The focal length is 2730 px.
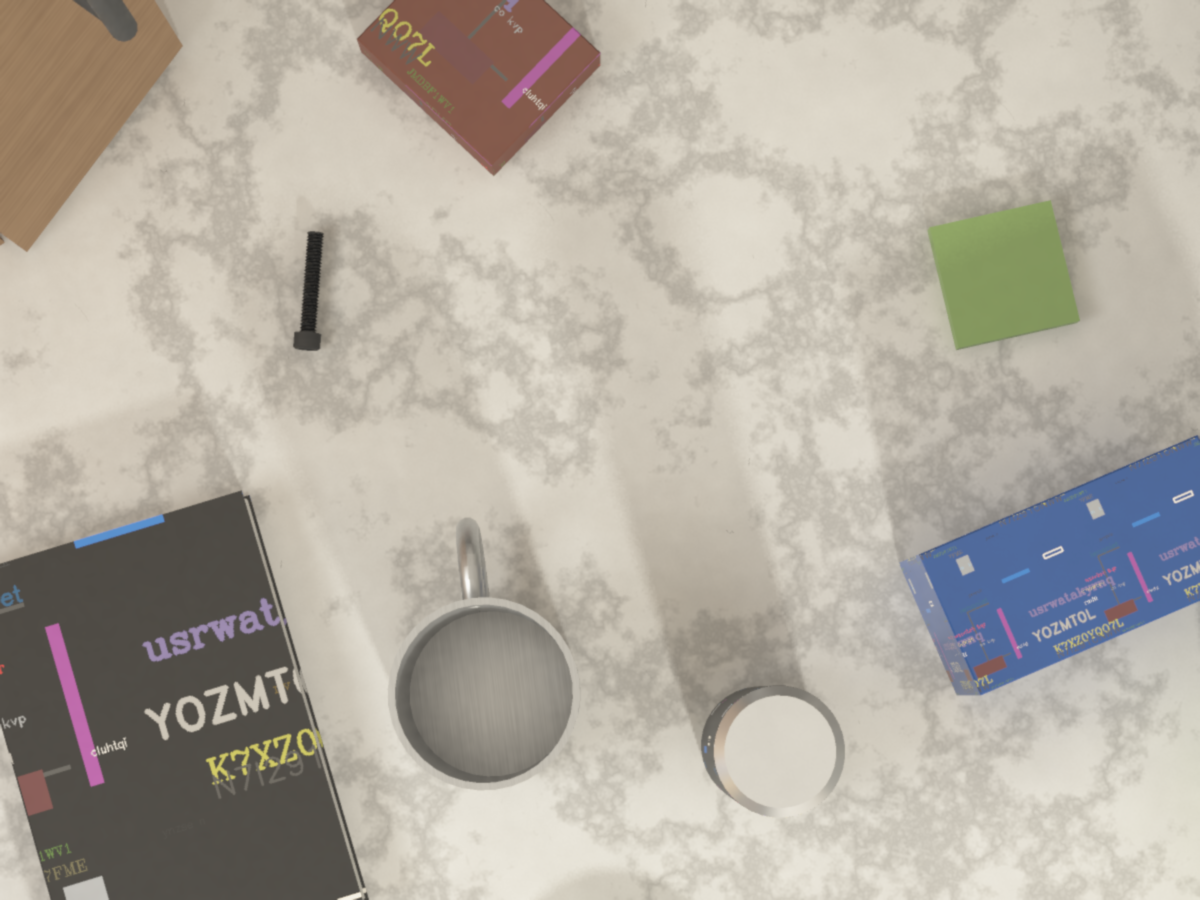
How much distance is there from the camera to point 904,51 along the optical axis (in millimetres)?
1260

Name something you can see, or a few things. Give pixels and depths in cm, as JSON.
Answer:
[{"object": "box", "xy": [482, 67], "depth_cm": 123.0}]

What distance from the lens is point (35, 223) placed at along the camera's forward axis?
48.39 inches

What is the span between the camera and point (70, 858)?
1.197 metres

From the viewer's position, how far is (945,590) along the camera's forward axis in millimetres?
1161

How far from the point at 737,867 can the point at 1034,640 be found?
176mm

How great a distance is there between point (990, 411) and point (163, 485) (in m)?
0.378

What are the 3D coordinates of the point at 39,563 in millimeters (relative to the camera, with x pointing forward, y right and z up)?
(1208, -248, -50)

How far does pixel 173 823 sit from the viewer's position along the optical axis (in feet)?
3.931

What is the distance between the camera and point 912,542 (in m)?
1.240

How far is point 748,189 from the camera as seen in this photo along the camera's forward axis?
4.113ft

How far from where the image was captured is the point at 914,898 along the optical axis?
4.020ft

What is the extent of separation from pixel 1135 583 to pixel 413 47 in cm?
39.9

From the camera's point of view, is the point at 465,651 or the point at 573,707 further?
the point at 465,651

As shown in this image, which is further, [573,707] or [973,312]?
[973,312]

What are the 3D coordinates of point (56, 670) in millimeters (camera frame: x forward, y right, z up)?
(1204, -240, -97)

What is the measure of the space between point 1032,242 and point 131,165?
414 millimetres
